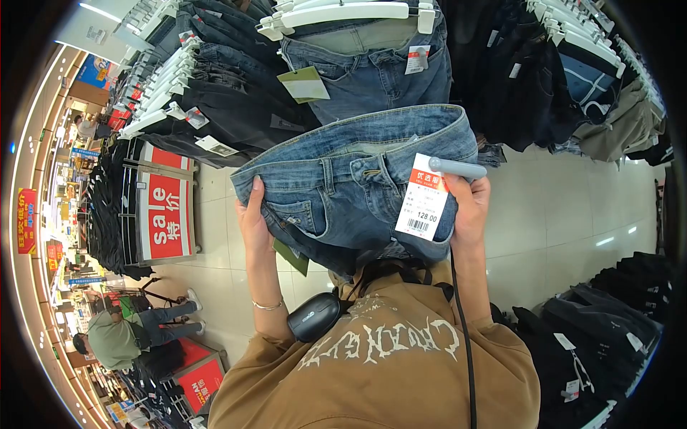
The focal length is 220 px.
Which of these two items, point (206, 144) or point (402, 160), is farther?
point (206, 144)

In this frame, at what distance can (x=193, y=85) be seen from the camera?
1.121 feet

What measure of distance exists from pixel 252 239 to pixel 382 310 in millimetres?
213

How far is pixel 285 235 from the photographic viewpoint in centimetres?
32.4

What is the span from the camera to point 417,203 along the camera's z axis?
225 millimetres

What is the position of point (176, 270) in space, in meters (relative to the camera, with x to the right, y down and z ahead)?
(-1.841, 0.589, 1.829)

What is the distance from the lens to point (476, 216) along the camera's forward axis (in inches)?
7.96

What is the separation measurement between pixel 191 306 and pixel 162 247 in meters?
0.654

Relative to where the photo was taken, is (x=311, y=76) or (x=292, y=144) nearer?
(x=292, y=144)

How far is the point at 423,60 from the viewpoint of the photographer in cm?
32.8

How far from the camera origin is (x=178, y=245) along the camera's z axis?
1312mm

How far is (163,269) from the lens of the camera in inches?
72.58

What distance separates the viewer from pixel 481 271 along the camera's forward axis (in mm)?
250

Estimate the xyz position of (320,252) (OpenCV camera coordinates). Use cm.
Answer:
(-4.9, 7.1, 43.2)

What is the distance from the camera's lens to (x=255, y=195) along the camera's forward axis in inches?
10.81

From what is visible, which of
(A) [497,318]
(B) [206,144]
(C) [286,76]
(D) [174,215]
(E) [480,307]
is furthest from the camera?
(D) [174,215]

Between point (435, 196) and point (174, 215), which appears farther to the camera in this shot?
point (174, 215)

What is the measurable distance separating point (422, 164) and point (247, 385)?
35.1 cm

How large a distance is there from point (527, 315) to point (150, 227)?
2323 millimetres

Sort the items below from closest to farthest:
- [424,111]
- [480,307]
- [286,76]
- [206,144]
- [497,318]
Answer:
[424,111] → [480,307] → [286,76] → [206,144] → [497,318]

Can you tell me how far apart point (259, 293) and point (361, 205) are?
21.2cm

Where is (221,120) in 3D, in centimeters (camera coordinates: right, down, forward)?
(-32.9, -25.6, 47.7)

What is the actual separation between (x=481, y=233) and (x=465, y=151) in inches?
3.77
